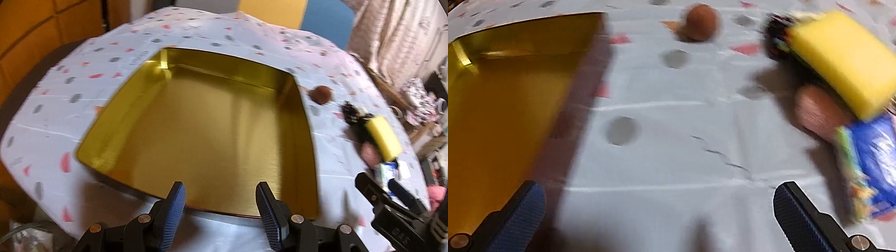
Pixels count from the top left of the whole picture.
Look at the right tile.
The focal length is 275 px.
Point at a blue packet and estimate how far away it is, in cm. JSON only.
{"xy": [880, 170], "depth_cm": 14.7}
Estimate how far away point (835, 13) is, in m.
0.218
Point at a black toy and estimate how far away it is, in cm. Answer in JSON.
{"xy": [777, 36], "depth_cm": 29.9}
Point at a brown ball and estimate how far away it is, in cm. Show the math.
Pixel: (701, 22)
Edge pixels: (698, 41), (705, 4)
Apparent size = sqrt((705 - 698)**2 + (41 - 4)**2) = 38 px
Actual size ~ 4.6 cm
Depth = focal length * actual size / apparent size = 275 * 4.6 / 38 = 33.3 cm
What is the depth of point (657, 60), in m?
0.316
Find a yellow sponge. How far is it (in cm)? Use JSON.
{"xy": [848, 62], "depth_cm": 18.2}
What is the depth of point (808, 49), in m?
0.207
